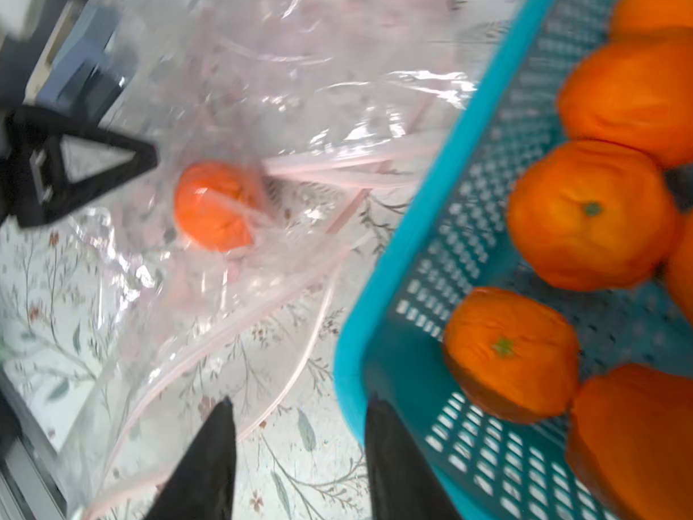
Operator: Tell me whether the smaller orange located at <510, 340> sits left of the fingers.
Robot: Nope
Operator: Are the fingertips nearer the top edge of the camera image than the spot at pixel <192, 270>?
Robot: Nope
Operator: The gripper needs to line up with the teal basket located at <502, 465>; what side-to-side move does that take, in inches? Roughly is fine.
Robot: Right by 3 in
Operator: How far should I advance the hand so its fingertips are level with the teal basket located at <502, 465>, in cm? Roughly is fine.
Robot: About 4 cm
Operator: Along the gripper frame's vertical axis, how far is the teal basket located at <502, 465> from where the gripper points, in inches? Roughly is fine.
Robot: Down by 3 in
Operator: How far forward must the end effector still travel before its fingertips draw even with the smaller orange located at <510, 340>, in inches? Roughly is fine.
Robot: About 3 in
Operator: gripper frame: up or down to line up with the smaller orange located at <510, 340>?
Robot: Down
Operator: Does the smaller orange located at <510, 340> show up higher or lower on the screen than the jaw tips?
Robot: Higher
